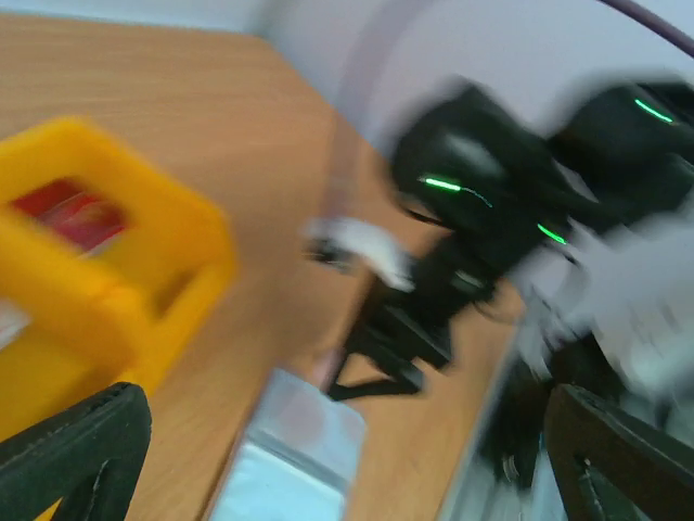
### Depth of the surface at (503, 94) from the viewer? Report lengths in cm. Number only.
67.6

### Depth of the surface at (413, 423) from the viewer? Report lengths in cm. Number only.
42.9

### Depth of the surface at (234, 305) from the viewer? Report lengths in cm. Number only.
40.3

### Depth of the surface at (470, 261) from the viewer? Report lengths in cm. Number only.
26.7

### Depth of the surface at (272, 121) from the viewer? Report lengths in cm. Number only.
65.6

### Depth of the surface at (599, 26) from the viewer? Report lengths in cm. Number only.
58.8

